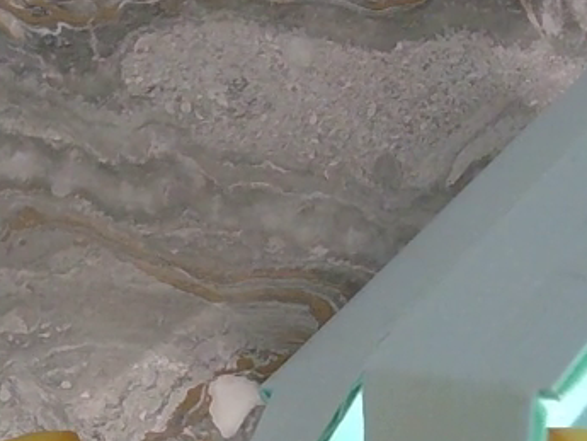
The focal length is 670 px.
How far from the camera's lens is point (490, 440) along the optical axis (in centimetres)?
6.1

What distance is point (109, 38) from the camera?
23.7 cm

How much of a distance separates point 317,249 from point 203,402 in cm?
6.4

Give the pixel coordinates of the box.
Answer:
[564,201]

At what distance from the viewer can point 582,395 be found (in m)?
0.239

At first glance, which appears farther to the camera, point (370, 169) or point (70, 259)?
point (370, 169)

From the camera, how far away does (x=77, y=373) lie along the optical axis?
0.213 metres

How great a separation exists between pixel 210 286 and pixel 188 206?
2.9 centimetres

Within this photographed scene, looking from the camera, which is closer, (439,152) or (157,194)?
(157,194)

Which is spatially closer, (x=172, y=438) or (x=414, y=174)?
(x=172, y=438)

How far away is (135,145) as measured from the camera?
9.09 inches

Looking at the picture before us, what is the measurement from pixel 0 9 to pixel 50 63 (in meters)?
0.026

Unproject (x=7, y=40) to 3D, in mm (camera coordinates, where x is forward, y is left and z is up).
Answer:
(230, 99, 62)

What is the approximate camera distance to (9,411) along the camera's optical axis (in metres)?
0.207

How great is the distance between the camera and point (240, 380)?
0.728 ft

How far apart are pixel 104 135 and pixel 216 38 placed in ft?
0.179

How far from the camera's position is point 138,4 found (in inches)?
9.51

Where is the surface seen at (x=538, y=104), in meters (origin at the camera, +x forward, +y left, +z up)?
(0.263, -0.097, 0.046)
